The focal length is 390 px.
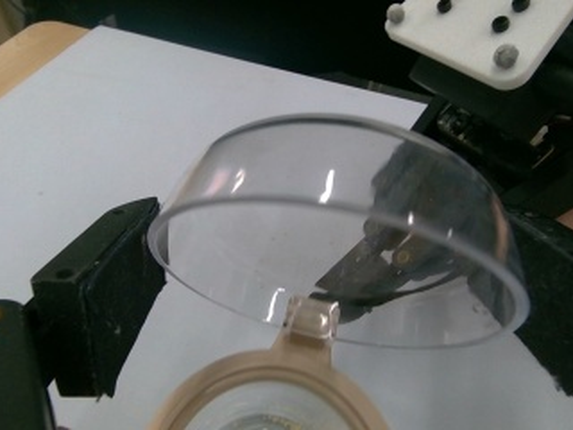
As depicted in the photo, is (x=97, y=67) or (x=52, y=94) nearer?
(x=52, y=94)

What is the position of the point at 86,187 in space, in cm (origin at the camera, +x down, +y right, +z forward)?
(-2.0, -14.6, 27.9)

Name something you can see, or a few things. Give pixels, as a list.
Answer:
- collar [276,395]
- hinged clear dome lid [330,223]

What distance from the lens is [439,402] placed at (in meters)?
0.211

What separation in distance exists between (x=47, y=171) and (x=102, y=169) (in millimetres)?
40

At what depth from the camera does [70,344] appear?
6.8 cm

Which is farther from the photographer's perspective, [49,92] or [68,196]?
[49,92]

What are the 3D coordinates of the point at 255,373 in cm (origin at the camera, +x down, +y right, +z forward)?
(5.1, -1.0, 12.5)

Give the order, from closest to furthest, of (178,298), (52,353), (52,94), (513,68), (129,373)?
(52,353) → (513,68) → (129,373) → (178,298) → (52,94)

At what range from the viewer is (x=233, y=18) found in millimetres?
497

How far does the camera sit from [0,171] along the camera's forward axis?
0.923 feet

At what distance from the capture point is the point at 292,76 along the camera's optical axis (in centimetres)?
38.3

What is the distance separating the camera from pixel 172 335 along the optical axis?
220mm

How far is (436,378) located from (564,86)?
0.168 m

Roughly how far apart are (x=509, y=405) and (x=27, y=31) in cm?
57.3

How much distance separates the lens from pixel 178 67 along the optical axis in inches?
14.83

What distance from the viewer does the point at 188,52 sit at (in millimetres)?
394

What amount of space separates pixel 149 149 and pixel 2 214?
4.35 inches
